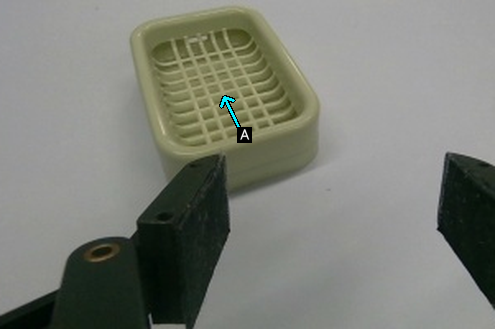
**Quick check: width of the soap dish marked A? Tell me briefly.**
About 8 centimeters across.

